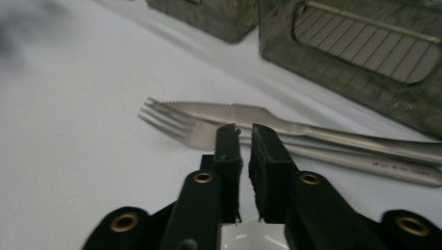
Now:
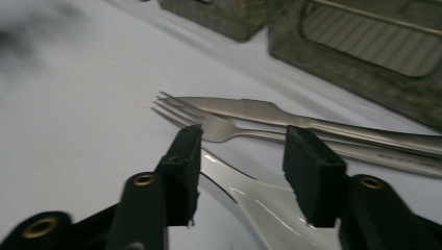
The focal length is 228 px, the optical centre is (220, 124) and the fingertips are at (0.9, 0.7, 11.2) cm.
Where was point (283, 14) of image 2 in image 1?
[274, 15]
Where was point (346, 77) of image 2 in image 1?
[340, 81]
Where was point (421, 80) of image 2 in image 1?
[415, 86]
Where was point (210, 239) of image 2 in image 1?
out of view
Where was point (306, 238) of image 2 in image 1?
out of view
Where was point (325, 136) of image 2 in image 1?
[319, 144]
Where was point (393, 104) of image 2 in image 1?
[387, 110]
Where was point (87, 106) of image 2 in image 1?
[72, 111]
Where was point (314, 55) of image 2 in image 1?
[306, 58]
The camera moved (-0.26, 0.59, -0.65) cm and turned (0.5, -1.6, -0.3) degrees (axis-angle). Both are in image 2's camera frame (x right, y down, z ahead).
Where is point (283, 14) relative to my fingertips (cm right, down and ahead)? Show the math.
In image 1: (274, 15)
Lens distortion: small
Without the rotation = (274, 15) rotated by (-0.5, 1.6, 0.3) degrees = (281, 17)
Parallax in y = 17 - 14 = 3 px, too small to triangulate
Depth: about 16.7 cm
Right of the camera = (x - centre x) * depth / focal length = (283 - 220) * 16.7 / 228 = 4.6 cm
Down from the camera = (y - centre y) * depth / focal length = (14 - 124) * 16.7 / 228 = -8.1 cm
From the fingertips = (right, down, depth) - fingertips = (4.6, -8.1, 16.7) - (0.9, 0.7, 11.2) = (3.7, -8.8, 5.5) cm
Would the fingertips close on that exact spot? no
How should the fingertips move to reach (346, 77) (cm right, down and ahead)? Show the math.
In image 1: (340, 81)
Lens distortion: small
Without the rotation = (340, 81) rotated by (-0.5, 1.6, 0.3) degrees = (348, 83)
Parallax in y = 83 - 77 = 6 px, too small to triangulate
Depth: about 16.4 cm
Right of the camera = (x - centre x) * depth / focal length = (346 - 220) * 16.4 / 228 = 9.1 cm
Down from the camera = (y - centre y) * depth / focal length = (77 - 124) * 16.4 / 228 = -3.4 cm
From the fingertips = (right, down, depth) - fingertips = (9.1, -3.4, 16.4) - (0.9, 0.7, 11.2) = (8.2, -4.1, 5.2) cm
Would the fingertips close on that exact spot? no
